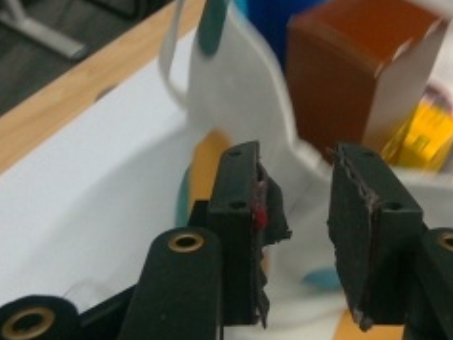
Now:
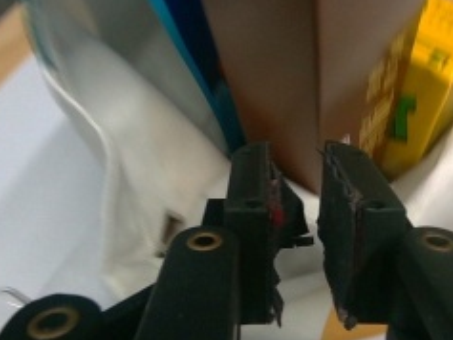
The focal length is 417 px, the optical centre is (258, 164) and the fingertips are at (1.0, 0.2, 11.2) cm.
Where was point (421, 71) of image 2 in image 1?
[409, 150]
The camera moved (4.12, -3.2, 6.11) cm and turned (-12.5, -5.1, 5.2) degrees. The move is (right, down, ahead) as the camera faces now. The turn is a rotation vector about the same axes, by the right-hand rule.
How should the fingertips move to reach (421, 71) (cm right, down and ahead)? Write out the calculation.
Same point in image 1: (409, 150)
Lens distortion: small
With the camera's turn undone = (409, 150) rotated by (12.5, 5.1, -5.2) degrees = (453, 38)
Disparity in y = 38 - 71 = -33 px
Pixels from centre = 38 - 164 = -126 px
Depth = (focal length * move down - pixels from centre * move ahead) / disparity = (417 * (-3.2) - (-126) * 6.11) / (-33) = (-1334.4 - (-769.86)) / (-33) = -564.54 / (-33) = 17.1 cm
Right of the camera = (x - centre x) * depth / focal length = (421 - 258) * 17.1 / 417 = 6.7 cm
Down from the camera = (y - centre y) * depth / focal length = (71 - 164) * 17.1 / 417 = -3.8 cm
Offset = (right, down, depth) - fingertips = (6.7, -3.8, 17.1) - (1.0, 0.2, 11.2) = (5.7, -4.0, 5.9) cm
Between the fingers? no
